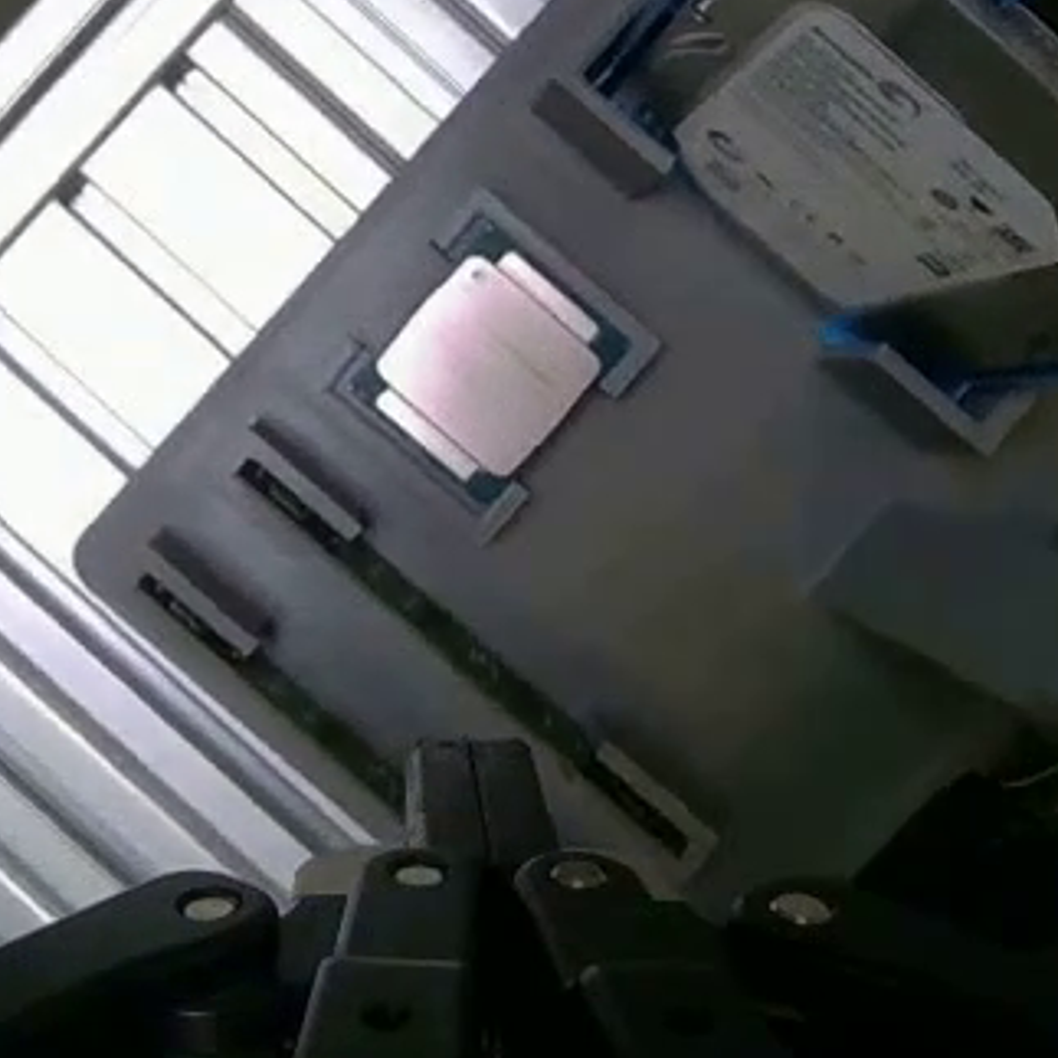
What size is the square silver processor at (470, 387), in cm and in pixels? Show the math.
Real span ≈ 4.9 cm
Endpoints: (419, 446), (557, 288)
Span in pixels = √((557 - 419)² + (446 - 288)²) = 210 px
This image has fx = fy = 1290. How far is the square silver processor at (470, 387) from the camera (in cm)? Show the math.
Distance = focal length × real span / span in pixels = 1290 × 4.9 / 210 = 30.1 cm
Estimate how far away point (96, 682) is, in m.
0.330
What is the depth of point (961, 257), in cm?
23.2
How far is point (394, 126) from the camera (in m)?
0.326
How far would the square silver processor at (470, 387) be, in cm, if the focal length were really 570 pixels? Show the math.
Distance = focal length × real span / span in pixels = 570 × 4.9 / 210 = 13.3 cm
